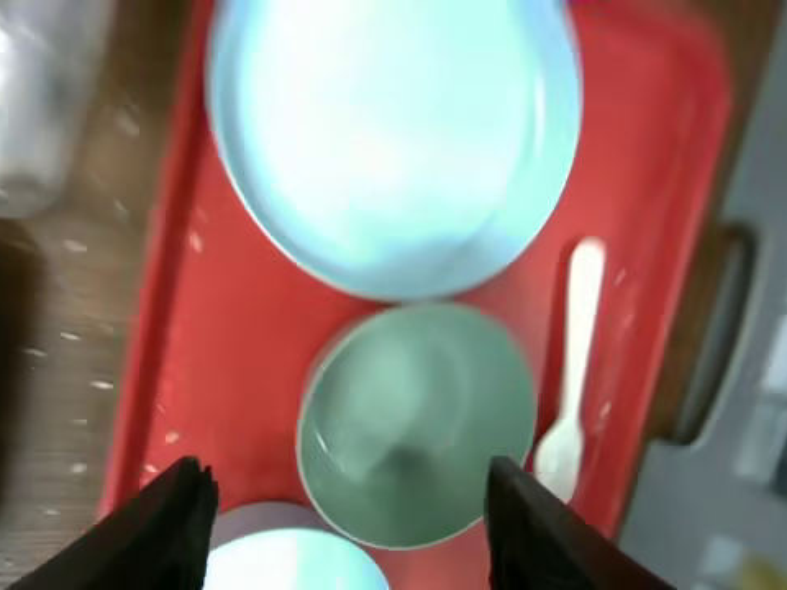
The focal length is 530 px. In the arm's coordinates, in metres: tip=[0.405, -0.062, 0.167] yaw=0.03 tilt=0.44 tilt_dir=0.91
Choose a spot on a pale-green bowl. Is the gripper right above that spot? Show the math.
Pale-green bowl: pixel (415, 428)
Spot straight below the gripper: (247, 324)
Gap right in the image ≈ 0.088 m
Gap up in the image ≈ -0.061 m
Image right, in the arm's axes = (cos(yaw), sin(yaw)) = (cos(0.03), sin(0.03)) = (1.000, 0.030)
Image up, in the arm's axes = (-sin(yaw), cos(yaw)) = (-0.030, 1.000)
Move = gap right * image right + gap up * image up = 0.088 * (1.000, 0.030) + (-0.061) * (-0.030, 1.000) = (0.090, -0.058) m
Goal = tip + move = (0.405, -0.062) + (0.090, -0.058) = (0.495, -0.120) m
Length of the move = sqrt(0.090^2 + (-0.058)^2) = 0.107 m
Lined up (within 0.02 m)? 0.107 >= 0.02, so no
